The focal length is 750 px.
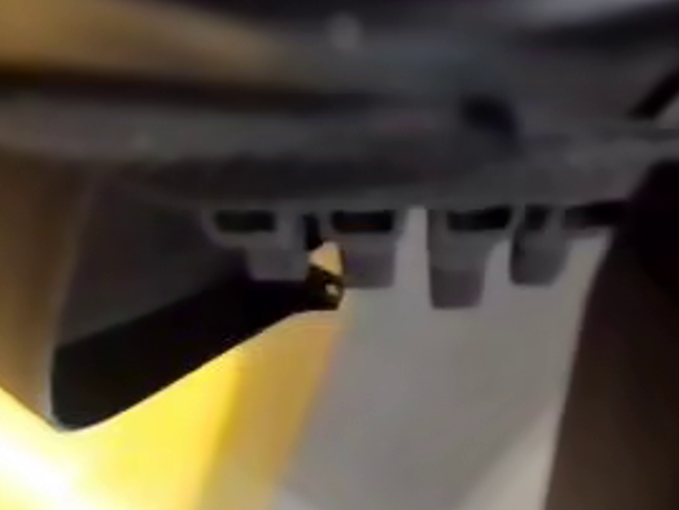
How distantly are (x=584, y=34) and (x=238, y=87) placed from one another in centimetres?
2.3

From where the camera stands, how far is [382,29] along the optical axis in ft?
0.167

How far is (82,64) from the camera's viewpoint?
5.7cm

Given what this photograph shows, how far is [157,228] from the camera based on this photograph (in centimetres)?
20.3

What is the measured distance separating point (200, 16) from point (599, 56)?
2.6 cm

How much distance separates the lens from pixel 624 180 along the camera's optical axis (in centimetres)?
6.6

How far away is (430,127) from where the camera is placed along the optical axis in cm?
5.9

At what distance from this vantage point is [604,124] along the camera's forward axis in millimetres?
57

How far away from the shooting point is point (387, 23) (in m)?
0.051

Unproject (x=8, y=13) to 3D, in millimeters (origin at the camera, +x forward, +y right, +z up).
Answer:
(55, -22, 16)

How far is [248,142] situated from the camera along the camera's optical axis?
0.203 ft

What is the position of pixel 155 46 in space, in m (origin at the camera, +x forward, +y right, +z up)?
(0.054, -0.012, 0.013)

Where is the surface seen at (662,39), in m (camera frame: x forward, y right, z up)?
(0.051, 0.021, 0.014)

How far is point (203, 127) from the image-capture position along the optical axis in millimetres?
60
